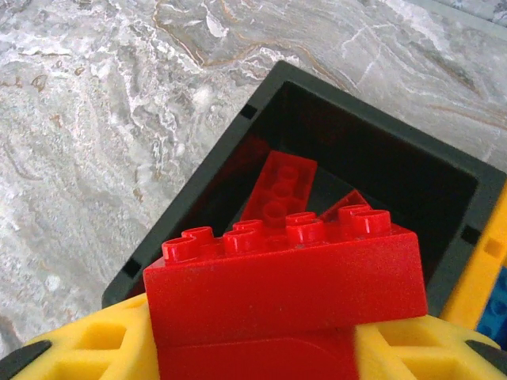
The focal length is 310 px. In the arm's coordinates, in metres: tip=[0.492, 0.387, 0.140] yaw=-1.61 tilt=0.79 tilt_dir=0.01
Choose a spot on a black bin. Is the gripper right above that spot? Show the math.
Black bin: at (198, 197)
Spot straight below the gripper: (258, 307)
Error right in the picture ≈ -0.028 m
Error up in the picture ≈ 0.048 m
Picture right, in the arm's axes = (cos(yaw), sin(yaw)) = (cos(-1.61), sin(-1.61)) = (-0.039, -0.999)
Picture up, in the arm's axes = (-sin(yaw), cos(yaw)) = (0.999, -0.039)
Move = error right × picture right + error up × picture up = -0.028 × (-0.039, -0.999) + 0.048 × (0.999, -0.039) = (0.049, 0.026) m
Goal = tip + move = (0.492, 0.387) + (0.049, 0.026) = (0.541, 0.413) m
Distance to move = √(0.049² + 0.026²) = 0.055 m
Lined up (within 0.02 m)? 0.055 ≥ 0.02, so no
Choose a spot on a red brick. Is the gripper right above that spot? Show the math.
Red brick: at (285, 278)
Spot straight below the gripper: (258, 307)
Error right in the picture ≈ 0.008 m
Error up in the picture ≈ 0.006 m
Picture right, in the arm's axes = (cos(yaw), sin(yaw)) = (cos(-1.61), sin(-1.61)) = (-0.039, -0.999)
Picture up, in the arm's axes = (-sin(yaw), cos(yaw)) = (0.999, -0.039)
Move = error right × picture right + error up × picture up = 0.008 × (-0.039, -0.999) + 0.006 × (0.999, -0.039) = (0.006, -0.008) m
Goal = tip + move = (0.492, 0.387) + (0.006, -0.008) = (0.498, 0.379) m
Distance to move = √(0.006² + (-0.008)²) = 0.010 m
Lined up (within 0.02 m)? 0.010 < 0.02, so yes
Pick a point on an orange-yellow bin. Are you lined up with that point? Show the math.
Orange-yellow bin: at (483, 269)
Spot straight below the gripper: (258, 307)
Error right in the picture ≈ 0.090 m
Error up in the picture ≈ 0.013 m
Picture right, in the arm's axes = (cos(yaw), sin(yaw)) = (cos(-1.61), sin(-1.61)) = (-0.039, -0.999)
Picture up, in the arm's axes = (-sin(yaw), cos(yaw)) = (0.999, -0.039)
Move = error right × picture right + error up × picture up = 0.090 × (-0.039, -0.999) + 0.013 × (0.999, -0.039) = (0.009, -0.090) m
Goal = tip + move = (0.492, 0.387) + (0.009, -0.090) = (0.501, 0.297) m
Distance to move = √(0.009² + (-0.090)²) = 0.090 m
Lined up (within 0.02 m)? 0.090 ≥ 0.02, so no
